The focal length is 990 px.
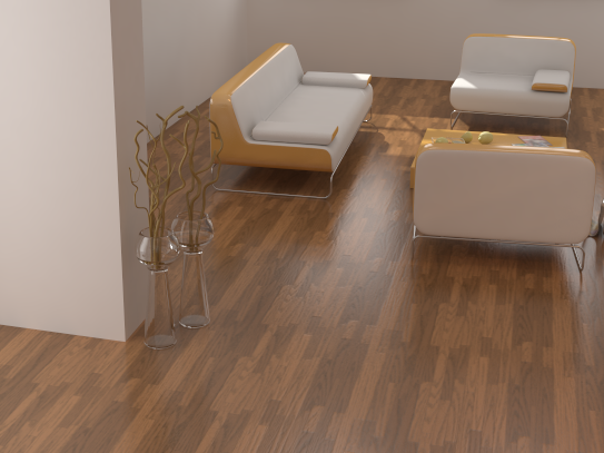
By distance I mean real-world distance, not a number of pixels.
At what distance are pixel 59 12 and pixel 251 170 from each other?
3.05 meters

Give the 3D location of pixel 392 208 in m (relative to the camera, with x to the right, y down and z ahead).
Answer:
(0.57, -0.12, 6.29)

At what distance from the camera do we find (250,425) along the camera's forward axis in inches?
155

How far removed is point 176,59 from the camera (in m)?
8.07

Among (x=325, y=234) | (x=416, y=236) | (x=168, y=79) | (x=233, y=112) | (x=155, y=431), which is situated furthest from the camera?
(x=168, y=79)

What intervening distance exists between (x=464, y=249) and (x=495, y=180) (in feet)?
1.88

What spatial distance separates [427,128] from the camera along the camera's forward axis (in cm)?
752

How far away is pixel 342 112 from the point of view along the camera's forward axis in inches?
280

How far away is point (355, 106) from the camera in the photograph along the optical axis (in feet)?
24.2

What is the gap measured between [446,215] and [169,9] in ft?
11.5

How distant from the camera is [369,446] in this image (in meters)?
3.82

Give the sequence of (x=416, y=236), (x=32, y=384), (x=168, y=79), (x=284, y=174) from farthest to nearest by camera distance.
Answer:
(x=168, y=79) → (x=284, y=174) → (x=416, y=236) → (x=32, y=384)

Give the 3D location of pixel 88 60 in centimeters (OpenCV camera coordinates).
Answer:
(-91, -70, 411)

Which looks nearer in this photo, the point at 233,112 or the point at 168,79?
the point at 233,112

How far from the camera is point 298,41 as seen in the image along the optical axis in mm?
9980

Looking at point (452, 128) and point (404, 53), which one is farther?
point (404, 53)

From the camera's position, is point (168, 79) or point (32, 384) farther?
point (168, 79)

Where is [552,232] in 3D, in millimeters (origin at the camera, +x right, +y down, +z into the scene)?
(1309, 24, 5306)

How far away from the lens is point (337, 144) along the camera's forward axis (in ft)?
21.5

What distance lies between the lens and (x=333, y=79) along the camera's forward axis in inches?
311

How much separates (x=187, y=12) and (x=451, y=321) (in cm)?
441

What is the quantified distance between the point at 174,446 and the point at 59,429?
1.56 ft

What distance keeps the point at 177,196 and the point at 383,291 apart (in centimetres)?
188
